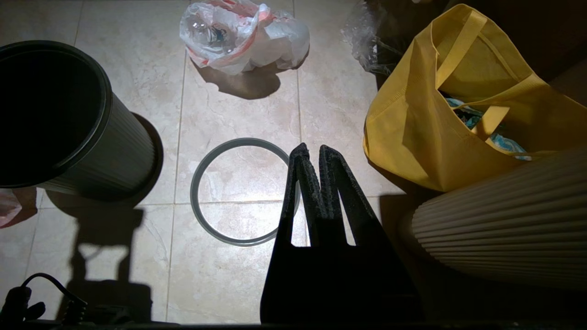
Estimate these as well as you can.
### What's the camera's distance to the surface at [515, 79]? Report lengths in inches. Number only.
19.3

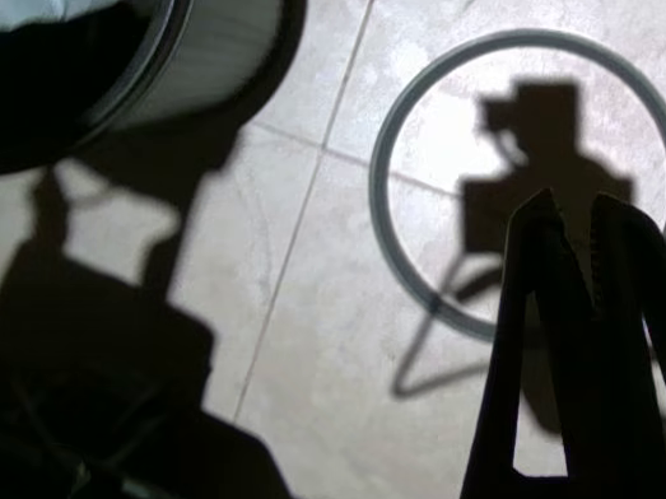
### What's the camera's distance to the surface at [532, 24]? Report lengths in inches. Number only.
27.0

